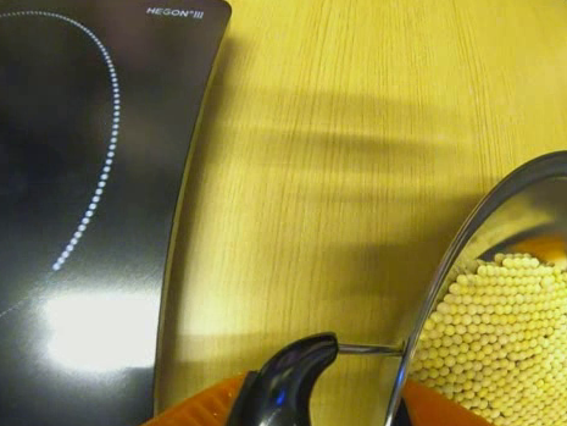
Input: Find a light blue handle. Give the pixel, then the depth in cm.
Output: I don't see any light blue handle in this image.
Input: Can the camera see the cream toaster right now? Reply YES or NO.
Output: NO
Input: Locate the cooktop with one point.
Output: <4, 188>
